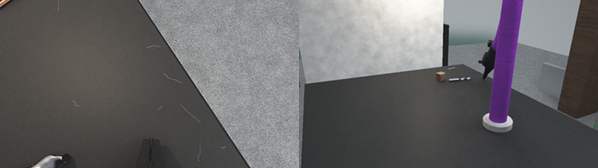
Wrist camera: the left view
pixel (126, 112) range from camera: 164 mm
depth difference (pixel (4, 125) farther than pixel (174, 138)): 27 mm
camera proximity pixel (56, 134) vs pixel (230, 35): pixel (56, 134)
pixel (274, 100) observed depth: 1019 mm
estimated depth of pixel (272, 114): 1001 mm
